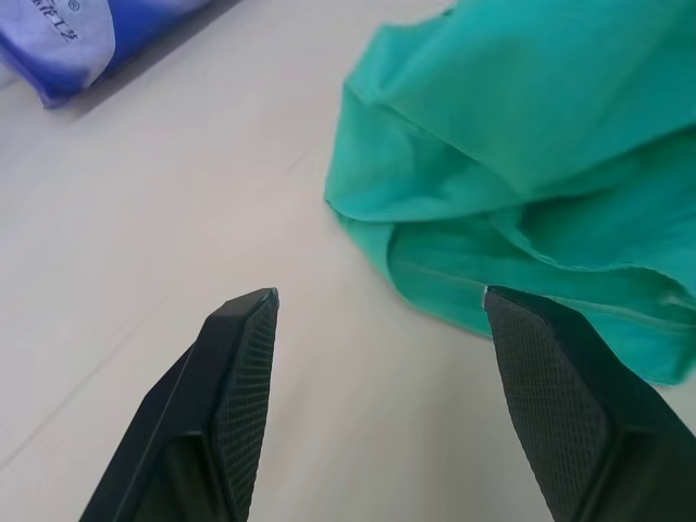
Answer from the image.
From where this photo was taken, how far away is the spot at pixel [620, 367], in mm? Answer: about 64 millimetres
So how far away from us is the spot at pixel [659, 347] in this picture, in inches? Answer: about 5.0 inches
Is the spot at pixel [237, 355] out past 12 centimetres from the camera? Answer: no
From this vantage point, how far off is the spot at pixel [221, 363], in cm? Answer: about 6.8 centimetres
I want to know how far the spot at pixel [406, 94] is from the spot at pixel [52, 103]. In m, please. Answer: about 0.347 metres
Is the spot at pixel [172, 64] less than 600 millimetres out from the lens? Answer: yes
